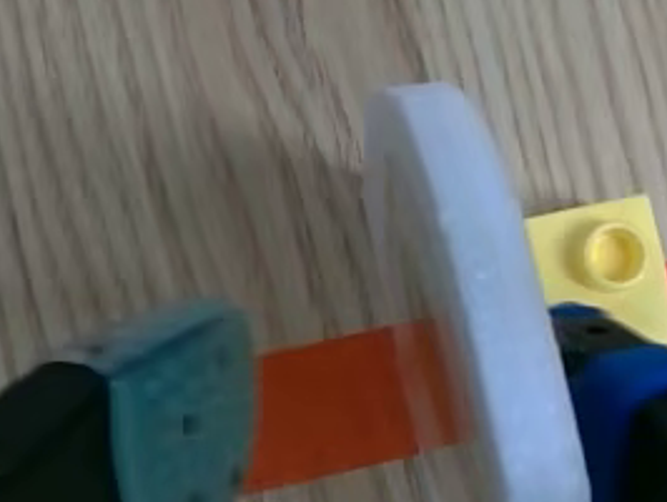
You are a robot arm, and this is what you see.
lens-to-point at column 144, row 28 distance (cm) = 16
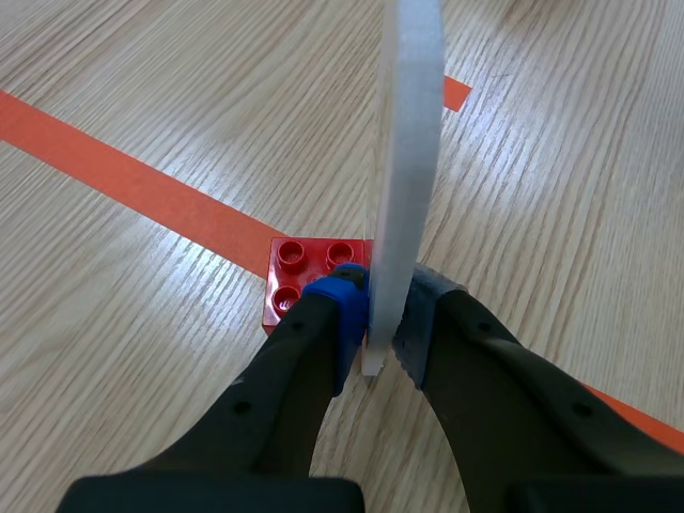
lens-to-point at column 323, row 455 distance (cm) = 13
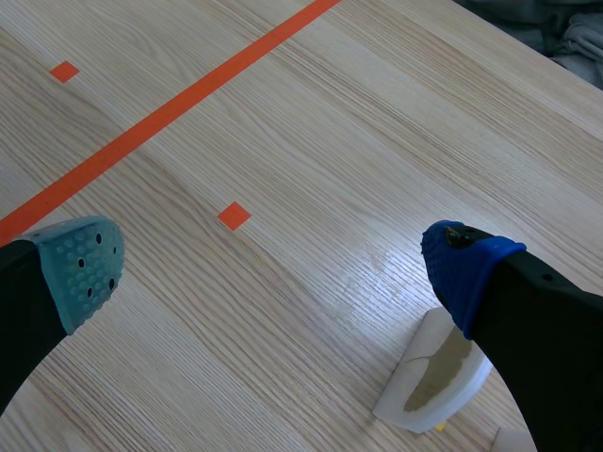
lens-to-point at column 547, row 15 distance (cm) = 59
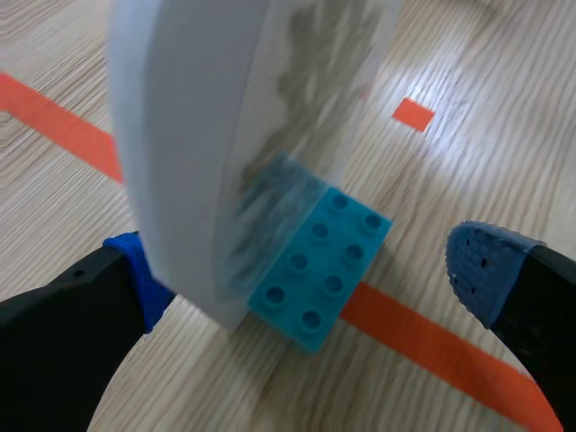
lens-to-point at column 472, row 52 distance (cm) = 23
